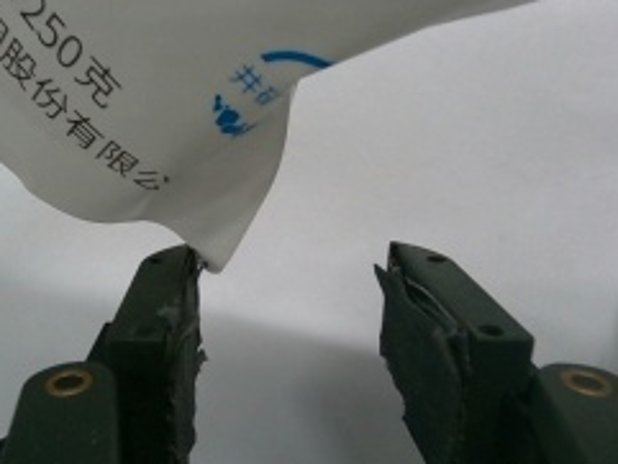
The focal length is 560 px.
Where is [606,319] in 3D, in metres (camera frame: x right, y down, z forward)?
(0.067, 0.020, 0.134)

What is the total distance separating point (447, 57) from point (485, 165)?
7.3cm

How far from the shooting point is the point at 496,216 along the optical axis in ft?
0.54

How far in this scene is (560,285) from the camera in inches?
5.65

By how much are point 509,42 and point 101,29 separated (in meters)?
0.19

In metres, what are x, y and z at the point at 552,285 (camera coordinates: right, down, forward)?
(0.059, 0.013, 0.144)

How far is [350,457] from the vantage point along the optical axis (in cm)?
12.0

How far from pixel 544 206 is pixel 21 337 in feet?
0.53

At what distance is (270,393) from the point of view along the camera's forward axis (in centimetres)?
13.5

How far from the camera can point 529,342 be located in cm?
7.4

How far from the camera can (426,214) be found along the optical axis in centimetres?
17.2

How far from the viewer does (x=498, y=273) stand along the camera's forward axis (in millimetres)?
150

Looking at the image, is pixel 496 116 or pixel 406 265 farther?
pixel 496 116

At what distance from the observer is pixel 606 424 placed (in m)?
0.07

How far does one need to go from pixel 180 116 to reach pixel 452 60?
6.79 inches

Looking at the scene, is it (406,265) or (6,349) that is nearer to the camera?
(406,265)

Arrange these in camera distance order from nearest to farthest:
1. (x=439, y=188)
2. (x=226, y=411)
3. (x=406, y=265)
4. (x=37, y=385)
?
(x=37, y=385) → (x=406, y=265) → (x=226, y=411) → (x=439, y=188)

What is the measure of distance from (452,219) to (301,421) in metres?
0.07

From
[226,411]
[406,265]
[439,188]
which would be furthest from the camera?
[439,188]

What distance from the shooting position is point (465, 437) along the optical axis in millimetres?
76

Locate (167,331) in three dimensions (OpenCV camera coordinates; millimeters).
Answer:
(-19, 14, 74)

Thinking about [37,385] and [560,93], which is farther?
[560,93]
